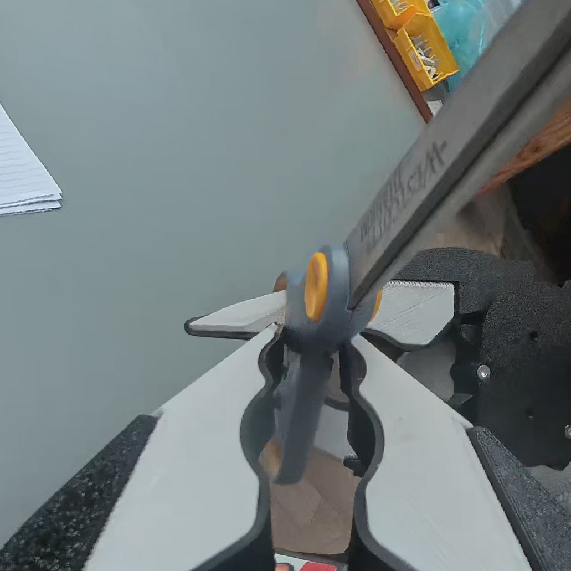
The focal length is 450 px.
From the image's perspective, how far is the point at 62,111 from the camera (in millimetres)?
535

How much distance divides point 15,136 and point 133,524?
49.9 centimetres

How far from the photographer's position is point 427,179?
7.8 centimetres

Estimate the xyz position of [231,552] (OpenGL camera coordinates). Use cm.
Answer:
(-0.8, -4.1, -6.2)

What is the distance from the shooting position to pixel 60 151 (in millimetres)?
508

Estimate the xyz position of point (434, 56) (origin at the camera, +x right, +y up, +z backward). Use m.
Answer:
(0.565, 0.810, -1.851)

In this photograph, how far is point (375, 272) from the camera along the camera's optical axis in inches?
3.79

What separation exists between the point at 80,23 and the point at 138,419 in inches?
25.79

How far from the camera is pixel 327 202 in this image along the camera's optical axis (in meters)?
0.897

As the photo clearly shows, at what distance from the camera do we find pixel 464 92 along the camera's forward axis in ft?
0.240

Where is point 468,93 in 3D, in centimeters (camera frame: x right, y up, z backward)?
(2.8, 2.7, -7.2)

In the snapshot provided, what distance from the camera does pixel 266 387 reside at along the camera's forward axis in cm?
10.4

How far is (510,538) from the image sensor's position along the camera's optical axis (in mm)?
62

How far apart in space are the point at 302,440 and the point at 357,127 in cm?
114.8

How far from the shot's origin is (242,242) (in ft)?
2.133
